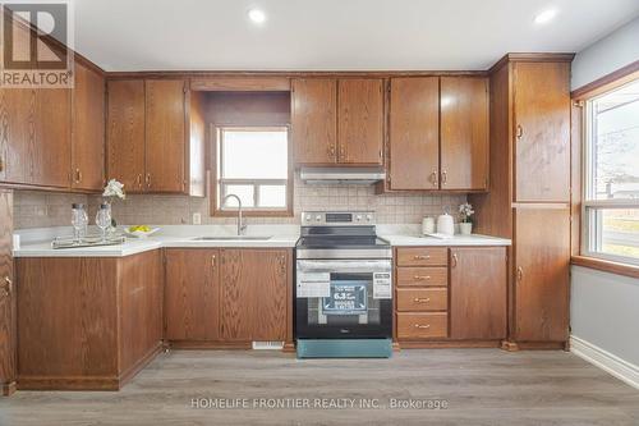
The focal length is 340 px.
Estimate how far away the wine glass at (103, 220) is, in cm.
254.7
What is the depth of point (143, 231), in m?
3.04
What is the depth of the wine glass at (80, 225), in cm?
244.5
